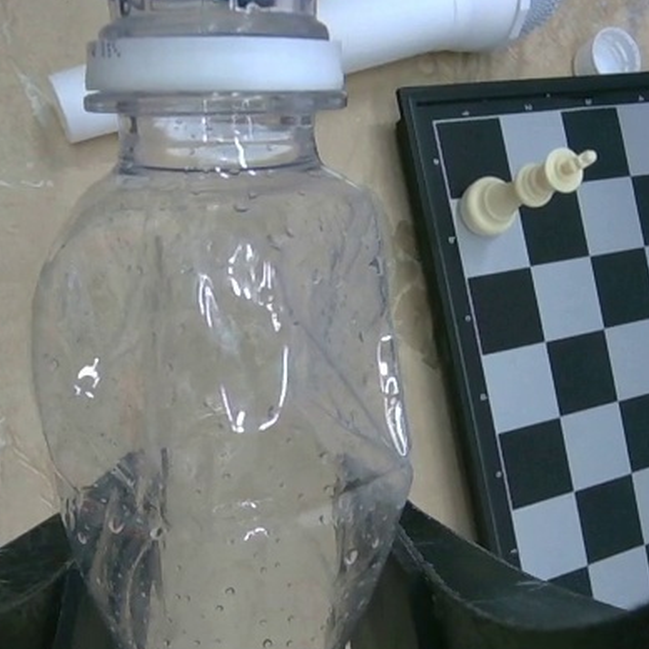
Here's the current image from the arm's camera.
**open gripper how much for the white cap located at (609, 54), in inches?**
1.3 in wide.

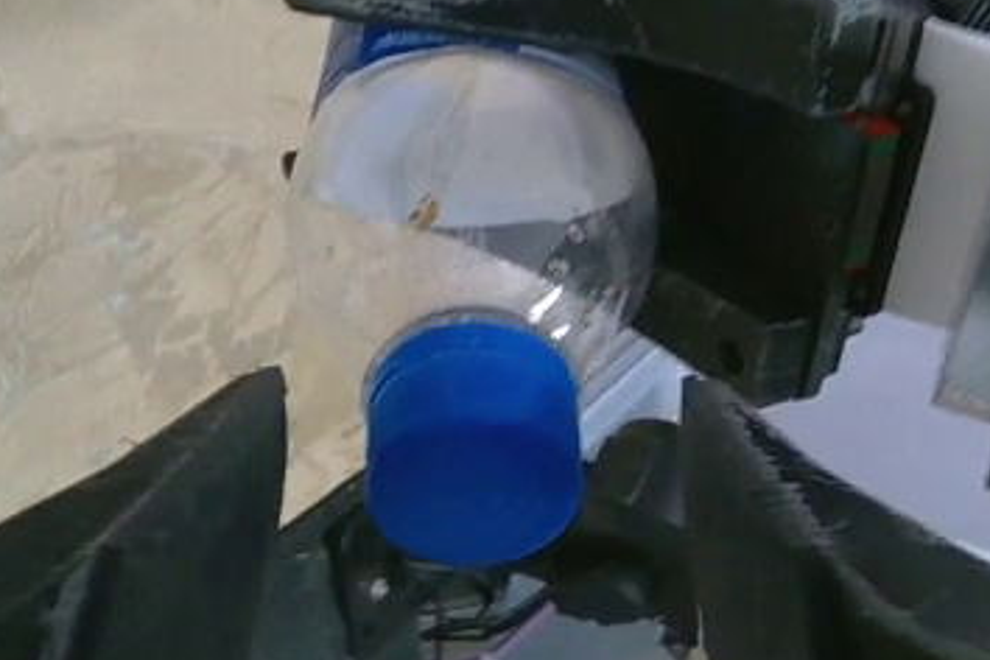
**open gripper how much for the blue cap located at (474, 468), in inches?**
1.1 in wide.

